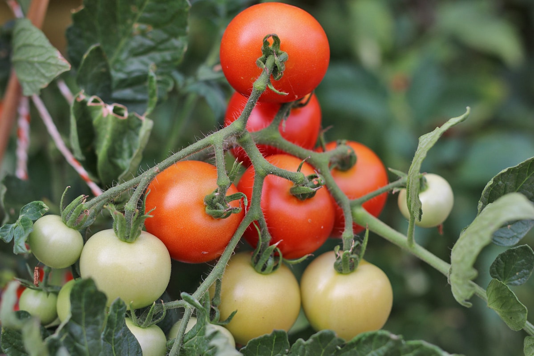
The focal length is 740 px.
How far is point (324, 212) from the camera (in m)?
0.259
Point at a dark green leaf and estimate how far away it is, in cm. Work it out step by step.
Pixel: (107, 139)
Opposite edges: (77, 99), (133, 172)
Size in the image = √((133 − 77)² + (172 − 99)²) = 92 px
True size ≈ 3.5 cm
Distance from the camera = focal length × true size / size in the image = 740 × 3.5 / 92 = 28.2 cm
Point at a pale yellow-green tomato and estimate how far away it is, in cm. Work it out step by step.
Pixel: (256, 299)
Opposite edges: (221, 281), (296, 318)
Size in the image = √((296 − 221)² + (318 − 281)²) = 84 px
True size ≈ 2.8 cm
Distance from the camera = focal length × true size / size in the image = 740 × 2.8 / 84 = 24.7 cm
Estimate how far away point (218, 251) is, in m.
0.245
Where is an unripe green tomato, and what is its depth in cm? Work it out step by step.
Pixel: (345, 297)
Opposite edges: (300, 285), (390, 309)
Size in the image = √((390 − 300)² + (309 − 285)²) = 93 px
True size ≈ 3.2 cm
Distance from the camera = focal length × true size / size in the image = 740 × 3.2 / 93 = 25.5 cm
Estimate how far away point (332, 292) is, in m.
0.251
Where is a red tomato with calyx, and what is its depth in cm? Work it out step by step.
Pixel: (290, 211)
Opposite edges: (251, 166), (314, 250)
Size in the image = √((314 − 251)² + (250 − 166)²) = 105 px
True size ≈ 3.7 cm
Distance from the camera = focal length × true size / size in the image = 740 × 3.7 / 105 = 26.1 cm
